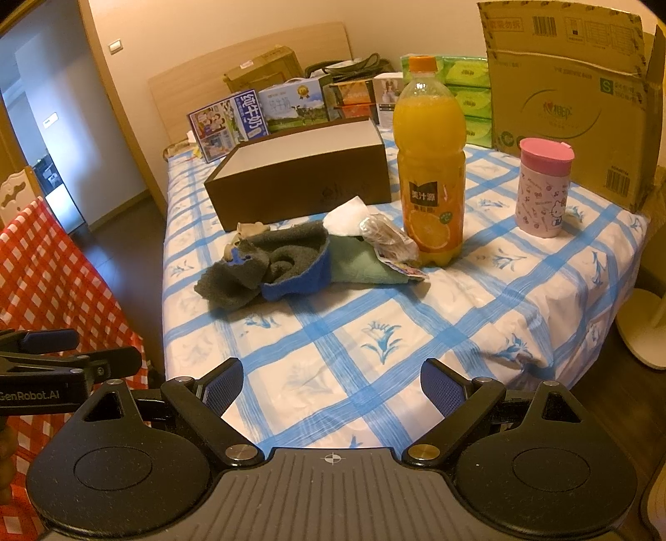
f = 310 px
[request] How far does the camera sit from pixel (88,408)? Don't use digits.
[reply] six centimetres
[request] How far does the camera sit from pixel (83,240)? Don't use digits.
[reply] two hundred forty-eight centimetres
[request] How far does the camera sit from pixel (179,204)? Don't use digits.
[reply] eighty-one centimetres
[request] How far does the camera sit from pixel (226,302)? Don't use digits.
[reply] forty centimetres
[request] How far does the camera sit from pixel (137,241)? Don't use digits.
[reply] two hundred one centimetres
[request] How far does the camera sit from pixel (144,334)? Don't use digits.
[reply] one hundred twenty-five centimetres
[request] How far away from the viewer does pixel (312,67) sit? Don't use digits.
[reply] one hundred sixty-one centimetres
